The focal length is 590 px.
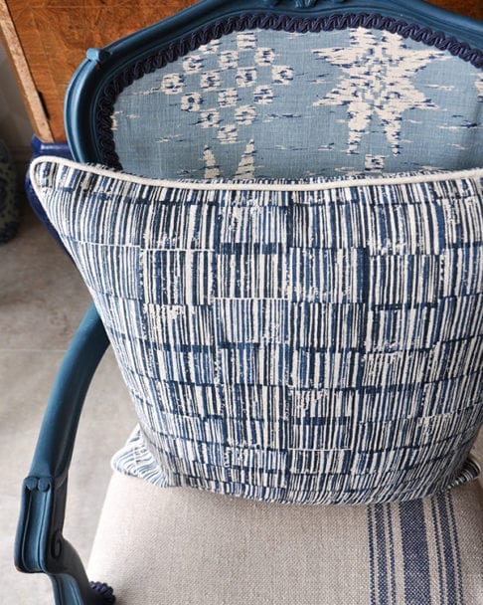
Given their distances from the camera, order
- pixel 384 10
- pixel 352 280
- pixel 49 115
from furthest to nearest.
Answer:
pixel 49 115
pixel 384 10
pixel 352 280

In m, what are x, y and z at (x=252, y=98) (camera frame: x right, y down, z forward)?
(0.01, -0.18, 0.53)

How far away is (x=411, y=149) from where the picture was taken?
0.54 metres

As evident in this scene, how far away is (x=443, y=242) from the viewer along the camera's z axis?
400 millimetres

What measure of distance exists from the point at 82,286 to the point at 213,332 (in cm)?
92

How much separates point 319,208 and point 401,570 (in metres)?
0.37

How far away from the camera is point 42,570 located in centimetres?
48

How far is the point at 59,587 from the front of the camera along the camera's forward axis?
20.6 inches

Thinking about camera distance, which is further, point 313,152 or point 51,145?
point 51,145

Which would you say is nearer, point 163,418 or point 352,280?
point 352,280

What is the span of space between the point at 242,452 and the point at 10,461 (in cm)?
67

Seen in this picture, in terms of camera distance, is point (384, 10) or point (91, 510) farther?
point (91, 510)

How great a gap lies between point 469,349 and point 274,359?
0.49 ft

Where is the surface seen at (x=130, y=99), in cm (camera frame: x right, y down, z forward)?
(-10, -18, 52)

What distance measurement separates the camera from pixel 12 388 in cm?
115

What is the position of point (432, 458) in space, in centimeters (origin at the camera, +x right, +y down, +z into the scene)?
(18, 14, 54)

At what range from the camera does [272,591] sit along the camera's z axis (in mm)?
556

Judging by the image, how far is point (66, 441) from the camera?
532 mm

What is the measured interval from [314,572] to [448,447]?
18 cm

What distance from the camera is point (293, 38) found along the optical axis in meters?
0.51

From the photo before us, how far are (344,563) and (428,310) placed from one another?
0.95 ft

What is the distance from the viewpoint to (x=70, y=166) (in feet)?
1.43

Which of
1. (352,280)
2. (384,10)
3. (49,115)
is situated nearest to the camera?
(352,280)
